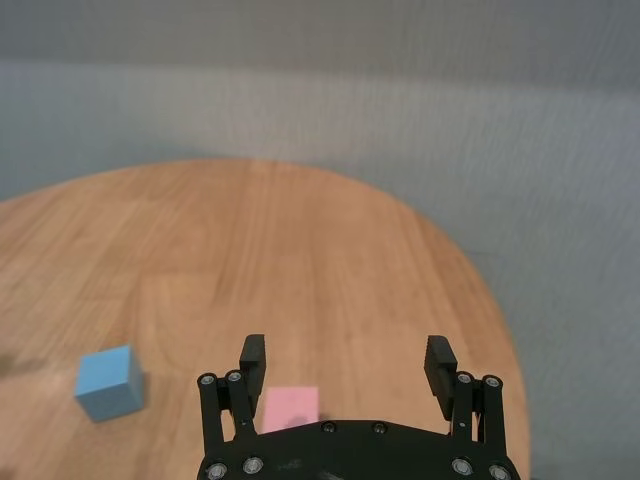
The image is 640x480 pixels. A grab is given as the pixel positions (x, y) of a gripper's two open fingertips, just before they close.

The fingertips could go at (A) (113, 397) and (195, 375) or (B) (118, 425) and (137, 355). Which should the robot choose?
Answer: B

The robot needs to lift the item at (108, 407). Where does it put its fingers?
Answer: [[72, 402], [157, 379]]

